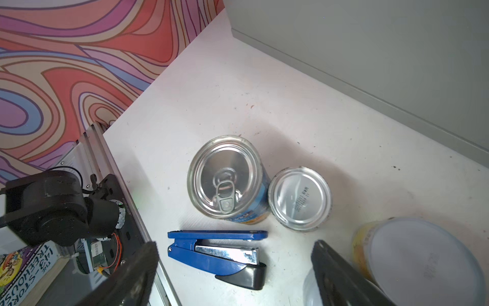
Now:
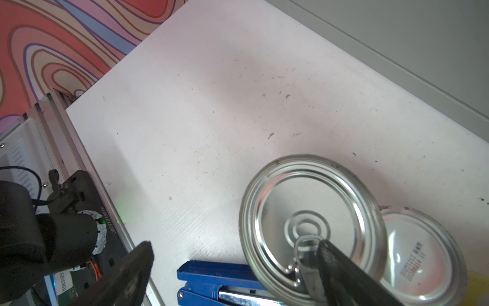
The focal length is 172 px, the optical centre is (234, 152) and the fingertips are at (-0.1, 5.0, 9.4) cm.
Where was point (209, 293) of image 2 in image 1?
[188, 246]
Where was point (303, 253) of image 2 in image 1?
[221, 190]
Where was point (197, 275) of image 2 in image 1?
[180, 233]
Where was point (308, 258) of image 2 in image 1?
[223, 193]
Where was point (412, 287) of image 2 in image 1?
[299, 215]
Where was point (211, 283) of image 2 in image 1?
[189, 238]
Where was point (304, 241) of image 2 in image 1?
[222, 184]
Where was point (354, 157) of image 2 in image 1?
[298, 145]
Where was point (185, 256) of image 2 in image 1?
[177, 228]
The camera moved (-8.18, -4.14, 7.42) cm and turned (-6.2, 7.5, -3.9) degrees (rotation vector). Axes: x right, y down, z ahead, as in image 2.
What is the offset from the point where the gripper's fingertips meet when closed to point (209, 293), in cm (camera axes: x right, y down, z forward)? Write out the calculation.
In image 1: (188, 246)
Lens distortion: small
Corrected for the turn = (188, 246) rotated by (6.2, -7.5, 3.9) degrees = (160, 223)
Parallax in y = 223 − 293 = -70 px
Pixels from centre = 223 − 152 = 71 px
Depth = (focal length × move down − pixels from centre × move ahead) ÷ parallax = (172 × (-4.14) − 71 × 7.42) ÷ (-70) = (-712.08 − 526.82) ÷ (-70) = -1238.9 ÷ (-70) = 17.7 cm
Right of the camera ≈ -2.6 cm
Down from the camera ≈ 13.6 cm
Offset = (right, down, depth) − fingertips = (-2.6, 13.6, 17.7) − (-0.1, 5.0, 9.4) = (-2.5, 8.6, 8.3) cm
Between the fingers? no
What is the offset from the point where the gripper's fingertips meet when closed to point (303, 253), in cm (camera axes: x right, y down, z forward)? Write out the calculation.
In image 1: (221, 190)
Lens distortion: small
Corrected for the turn = (221, 190) rotated by (6.2, -7.5, 3.9) degrees = (196, 170)
Parallax in x = 196 − 303 = -107 px
Pixels from centre = 196 − 234 = -38 px
Depth = (focal length × move right − pixels from centre × move ahead) ÷ parallax = (172 × (-8.18) − (-38) × 7.42) ÷ (-107) = (-1406.96 − (-281.96)) ÷ (-107) = -1125 ÷ (-107) = 10.5 cm
Right of the camera ≈ 4.3 cm
Down from the camera ≈ 5.7 cm
Offset = (right, down, depth) − fingertips = (4.3, 5.7, 10.5) − (-0.1, 5.0, 9.4) = (4.4, 0.7, 1.1) cm
Between the fingers? maybe
